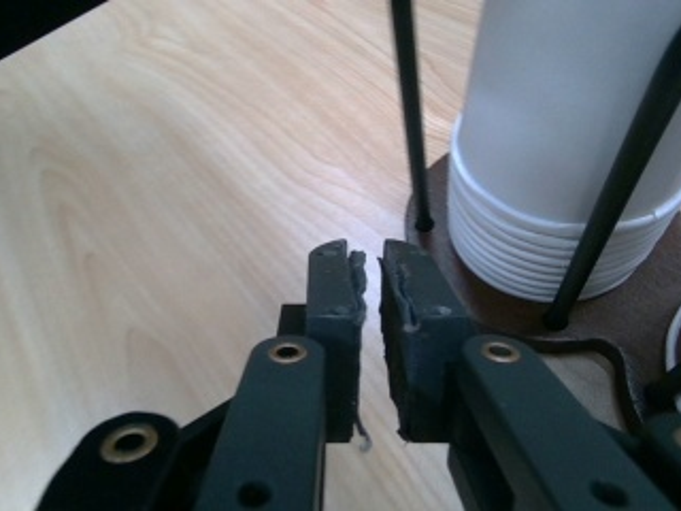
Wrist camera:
<question>Quick one: depth of the surface at (575, 279)?
A) 14.2 centimeters B) 5.9 centimeters C) 9.1 centimeters</question>
<answer>A</answer>
<question>Quick one: depth of the surface at (592, 405)?
A) 16.2 centimeters B) 10.0 centimeters</question>
<answer>A</answer>
<question>Quick one: depth of the surface at (230, 124)?
A) 28.0 centimeters B) 12.8 centimeters</question>
<answer>A</answer>
<question>Quick one: depth of the surface at (260, 37)?
A) 68.4 centimeters B) 32.8 centimeters</question>
<answer>B</answer>
<question>Quick one: depth of the surface at (582, 33)?
A) 9.7 centimeters B) 18.1 centimeters C) 33.7 centimeters D) 5.2 centimeters</question>
<answer>A</answer>
<question>Quick one: depth of the surface at (103, 90)?
A) 32.7 centimeters B) 54.7 centimeters C) 91.7 centimeters D) 19.5 centimeters</question>
<answer>A</answer>
<question>Estimate the distance that separates the surface at (230, 124) and the surface at (264, 188).
A) 6.1 centimeters B) 3.6 centimeters</question>
<answer>A</answer>
<question>camera to the surface at (264, 188) distance pls
A) 54.0 centimeters B) 118.3 centimeters C) 24.6 centimeters</question>
<answer>C</answer>
